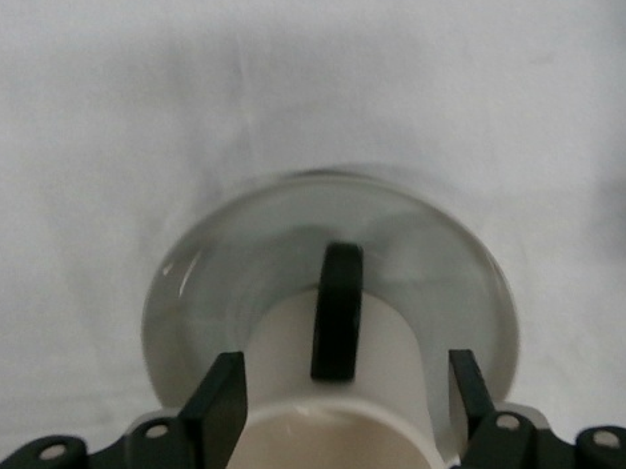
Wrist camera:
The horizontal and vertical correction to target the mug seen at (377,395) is 10 mm right and 21 mm down.
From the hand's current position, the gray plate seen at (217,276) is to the left.
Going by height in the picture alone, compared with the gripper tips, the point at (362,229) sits higher.
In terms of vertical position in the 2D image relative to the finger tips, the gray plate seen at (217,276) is further up.
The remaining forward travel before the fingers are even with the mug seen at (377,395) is 24 mm.
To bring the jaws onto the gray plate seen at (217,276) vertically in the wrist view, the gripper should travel 6 mm up.
